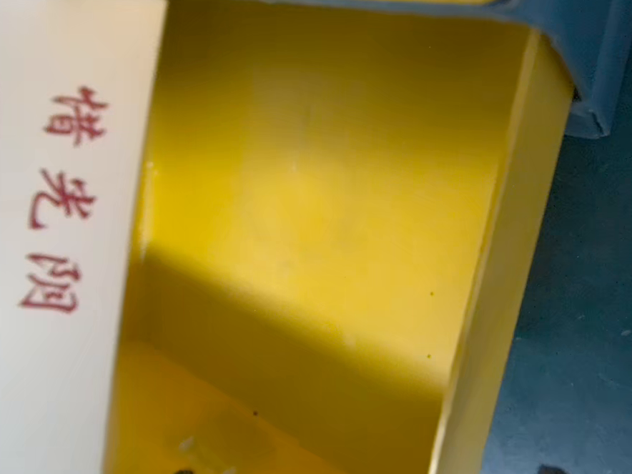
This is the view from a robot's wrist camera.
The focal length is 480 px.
Query: Who's closer to the camera, the spot at pixel (593, 318) or the spot at pixel (384, 262)?
Result: the spot at pixel (384, 262)
Query: At what distance from the camera does the spot at pixel (387, 279) appear? Answer in cm. Roughly is fine.
Result: roughly 17 cm
Query: The spot at pixel (566, 158) nearer to the lens than the spot at pixel (365, 283)? (Y/N)
Result: N
Query: Where along the depth axis is the spot at pixel (188, 252), counting from the camera? Answer in cm. Roughly is fine.
Result: roughly 23 cm
